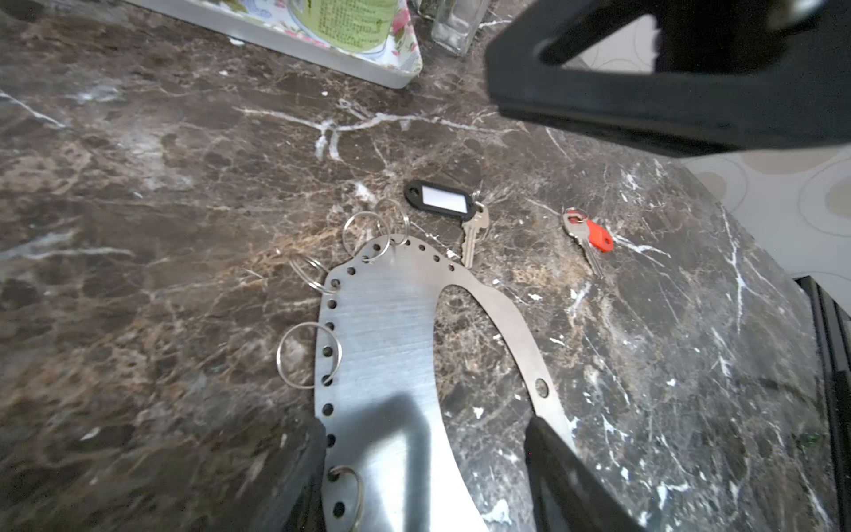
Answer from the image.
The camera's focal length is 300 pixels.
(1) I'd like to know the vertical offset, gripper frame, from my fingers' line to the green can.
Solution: 135 millimetres up
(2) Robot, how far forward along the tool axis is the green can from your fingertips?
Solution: 188 millimetres
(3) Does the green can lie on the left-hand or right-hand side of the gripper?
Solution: left
